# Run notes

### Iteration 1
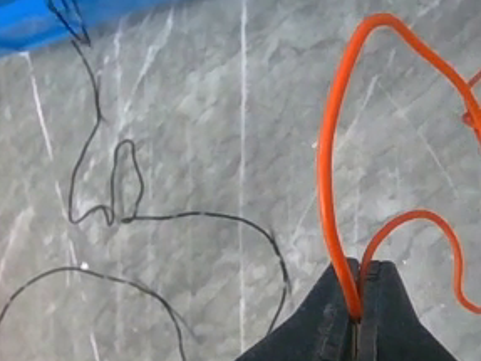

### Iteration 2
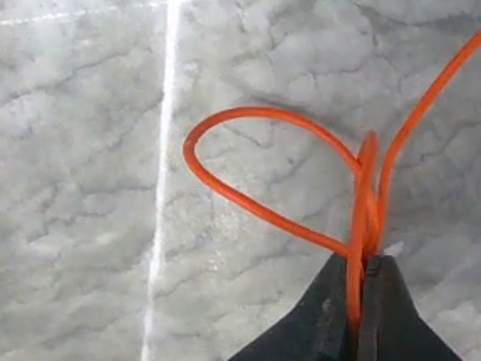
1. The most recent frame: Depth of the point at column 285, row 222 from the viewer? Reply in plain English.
Around 5.9 inches.
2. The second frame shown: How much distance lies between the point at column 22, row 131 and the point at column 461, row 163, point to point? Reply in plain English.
About 3.4 inches apart.
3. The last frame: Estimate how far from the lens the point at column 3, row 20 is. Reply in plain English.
It's roughly 5.7 inches from the lens.
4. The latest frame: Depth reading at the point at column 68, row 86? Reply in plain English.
Estimated at 5.8 inches.
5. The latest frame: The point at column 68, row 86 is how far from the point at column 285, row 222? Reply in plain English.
Roughly 1.9 inches.
